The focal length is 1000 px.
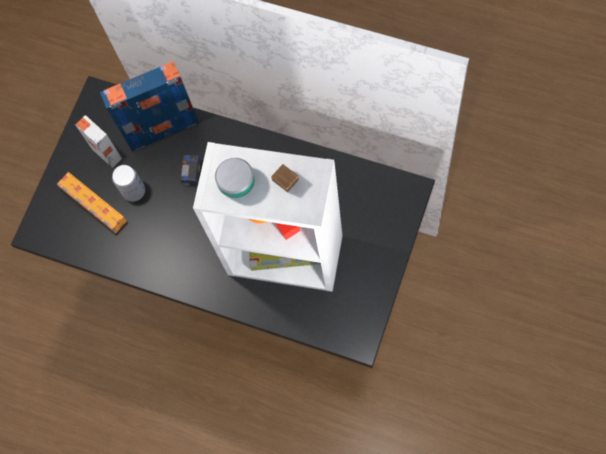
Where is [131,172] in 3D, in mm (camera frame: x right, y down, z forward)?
(-462, -146, 2702)

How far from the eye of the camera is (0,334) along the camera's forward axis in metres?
3.693

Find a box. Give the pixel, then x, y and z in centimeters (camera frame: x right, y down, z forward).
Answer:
(92, 203), at (-58.3, -6.6, 277.0)

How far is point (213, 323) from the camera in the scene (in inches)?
143.68

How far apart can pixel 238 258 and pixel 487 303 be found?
123.4 cm

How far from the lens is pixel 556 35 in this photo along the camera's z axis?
12.870 ft

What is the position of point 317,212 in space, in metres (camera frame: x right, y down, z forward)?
(0.031, -0.032, 2.183)

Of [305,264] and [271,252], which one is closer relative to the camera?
[271,252]

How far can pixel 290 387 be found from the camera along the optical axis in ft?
11.660

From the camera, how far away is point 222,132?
112.39 inches

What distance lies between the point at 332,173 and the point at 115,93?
0.695 metres

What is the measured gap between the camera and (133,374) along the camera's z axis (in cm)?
360.9

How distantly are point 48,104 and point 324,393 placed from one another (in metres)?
1.595

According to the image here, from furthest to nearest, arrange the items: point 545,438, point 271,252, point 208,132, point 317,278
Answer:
point 545,438
point 208,132
point 317,278
point 271,252

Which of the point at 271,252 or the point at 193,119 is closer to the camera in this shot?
the point at 271,252

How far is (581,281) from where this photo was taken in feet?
11.819

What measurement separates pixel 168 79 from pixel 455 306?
1.507 meters

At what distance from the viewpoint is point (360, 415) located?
11.500 ft
